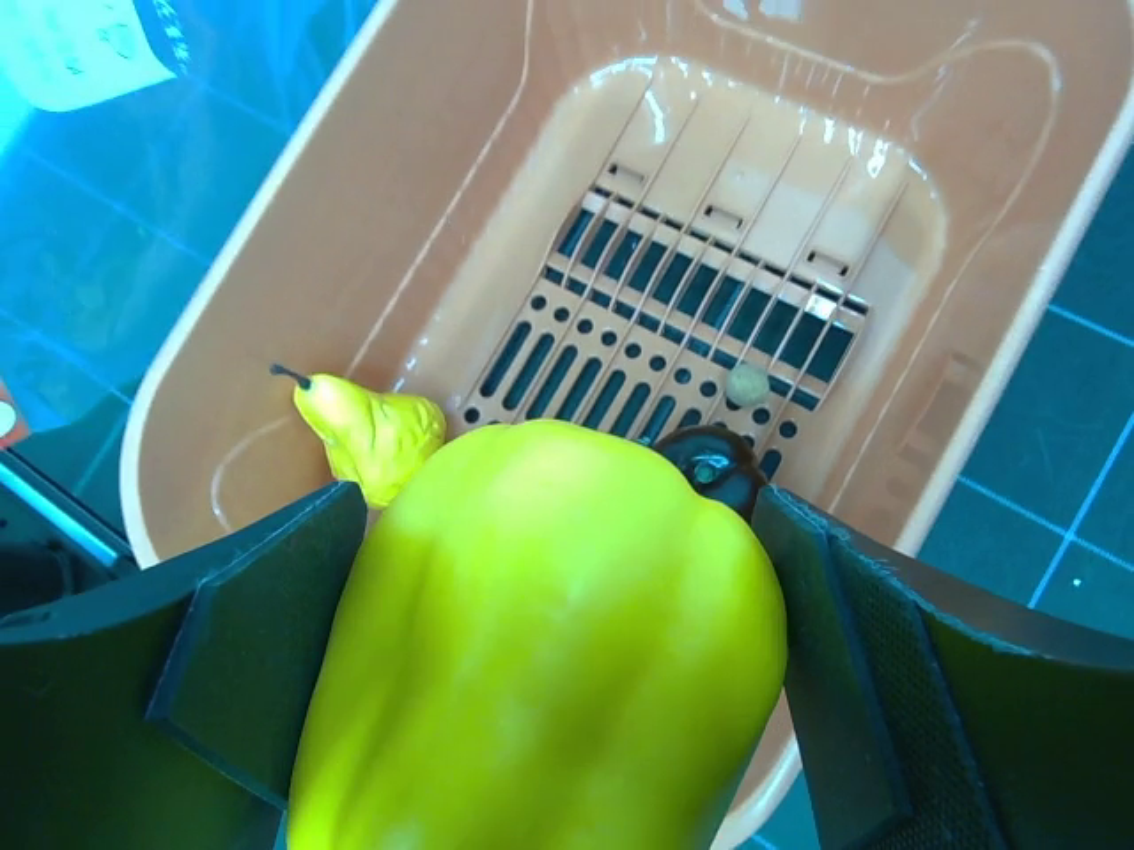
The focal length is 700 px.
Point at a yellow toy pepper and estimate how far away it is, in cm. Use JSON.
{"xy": [553, 673], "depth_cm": 8.9}
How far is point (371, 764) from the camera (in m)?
0.091
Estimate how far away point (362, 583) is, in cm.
11.3
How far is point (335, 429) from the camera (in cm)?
33.3
